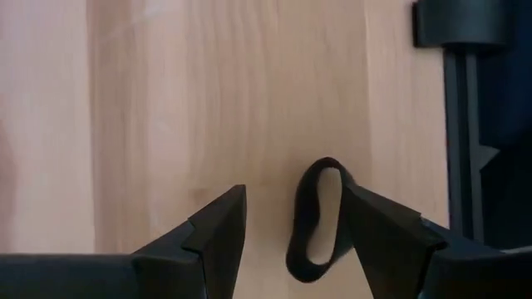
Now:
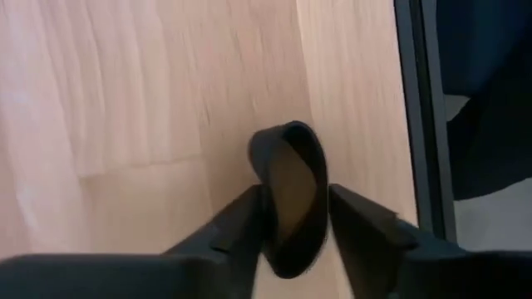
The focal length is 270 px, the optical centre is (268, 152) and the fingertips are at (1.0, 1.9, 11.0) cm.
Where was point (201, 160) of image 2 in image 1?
[280, 186]
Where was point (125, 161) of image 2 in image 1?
[225, 181]
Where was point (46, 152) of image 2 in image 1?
[171, 167]
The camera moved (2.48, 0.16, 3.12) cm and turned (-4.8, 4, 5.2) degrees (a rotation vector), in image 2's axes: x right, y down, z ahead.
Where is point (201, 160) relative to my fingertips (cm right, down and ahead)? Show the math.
In image 1: (280, 186)
Lens distortion: small
Without the rotation = (280, 186) rotated by (4.8, -4, -5.2) degrees = (263, 163)
Disparity in x = 263 - 201 = 62 px
Pixels from centre = 263 - 268 = -5 px
Depth = (focal length · move right - pixels from centre · move ahead) / disparity = (270 · 2.48 - (-5) · 3.12) / 62 = (669.6 - (-15.6)) / 62 = 685.2 / 62 = 11.1 cm
Right of the camera = (x - centre x) · depth / focal length = (201 - 268) · 11.1 / 270 = -2.8 cm
Down from the camera = (y - centre y) · depth / focal length = (160 - 152) · 11.1 / 270 = 0.3 cm
Offset = (right, down, depth) - fingertips = (-2.8, 0.3, 11.1) - (1.0, 1.9, 11.0) = (-3.8, -1.6, 0.1) cm
Between the fingers? maybe
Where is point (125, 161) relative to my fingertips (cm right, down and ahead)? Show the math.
In image 1: (225, 181)
Lens distortion: small
Without the rotation = (225, 181) rotated by (4.8, -4, -5.2) degrees = (208, 163)
Disparity in x = 208 - 125 = 83 px
Pixels from centre = 208 - 268 = -60 px
Depth = (focal length · move right - pixels from centre · move ahead) / disparity = (270 · 2.48 - (-60) · 3.12) / 83 = (669.6 - (-187.2)) / 83 = 856.8 / 83 = 10.3 cm
Right of the camera = (x - centre x) · depth / focal length = (125 - 268) · 10.3 / 270 = -5.5 cm
Down from the camera = (y - centre y) · depth / focal length = (161 - 152) · 10.3 / 270 = 0.3 cm
Offset = (right, down, depth) - fingertips = (-5.5, 0.3, 10.3) - (1.0, 1.9, 11.0) = (-6.5, -1.6, -0.7) cm
Between the fingers? no
